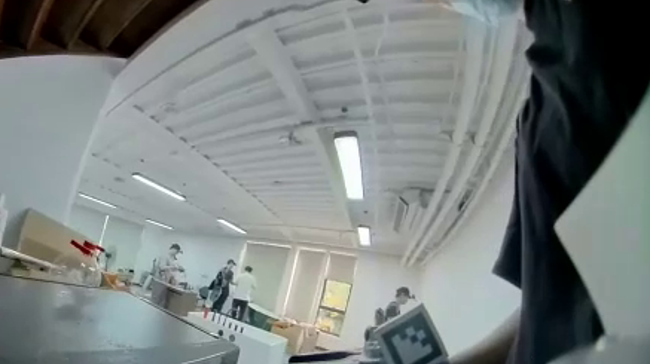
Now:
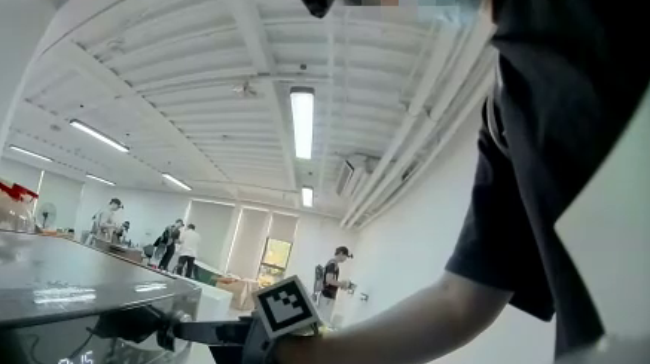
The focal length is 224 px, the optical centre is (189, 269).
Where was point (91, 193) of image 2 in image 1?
[151, 237]
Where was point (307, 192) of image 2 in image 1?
[363, 231]
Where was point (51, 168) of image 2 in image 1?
[115, 213]
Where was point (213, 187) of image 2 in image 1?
[267, 230]
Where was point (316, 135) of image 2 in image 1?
[365, 175]
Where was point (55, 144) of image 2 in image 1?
[119, 193]
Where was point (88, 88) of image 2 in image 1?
[147, 144]
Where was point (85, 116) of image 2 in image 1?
[145, 169]
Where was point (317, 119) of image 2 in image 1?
[364, 159]
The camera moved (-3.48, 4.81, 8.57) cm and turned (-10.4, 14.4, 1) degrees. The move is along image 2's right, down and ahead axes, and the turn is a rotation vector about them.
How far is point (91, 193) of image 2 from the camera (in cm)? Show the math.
Match in image 1: (151, 237)
Lens distortion: too large to triangulate
Depth ≈ 508.7 cm
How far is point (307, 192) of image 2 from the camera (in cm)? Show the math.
Match in image 1: (363, 231)
Lens distortion: too large to triangulate
Depth ≈ 382.1 cm
